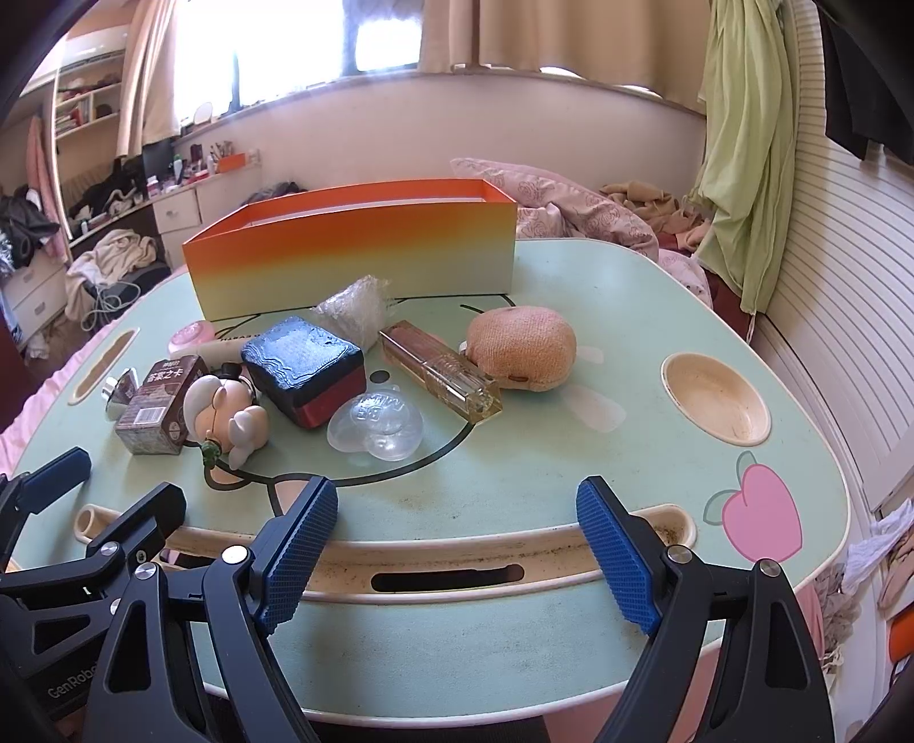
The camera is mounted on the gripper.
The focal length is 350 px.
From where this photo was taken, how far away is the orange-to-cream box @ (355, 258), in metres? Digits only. 0.213
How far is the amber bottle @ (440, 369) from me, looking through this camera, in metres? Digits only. 0.154
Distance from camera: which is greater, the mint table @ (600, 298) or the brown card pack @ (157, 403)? mint table
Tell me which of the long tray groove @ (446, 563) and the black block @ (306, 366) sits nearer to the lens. long tray groove
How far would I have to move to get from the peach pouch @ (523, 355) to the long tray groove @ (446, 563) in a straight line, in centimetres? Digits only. 8.8
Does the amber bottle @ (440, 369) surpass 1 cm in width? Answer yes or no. yes
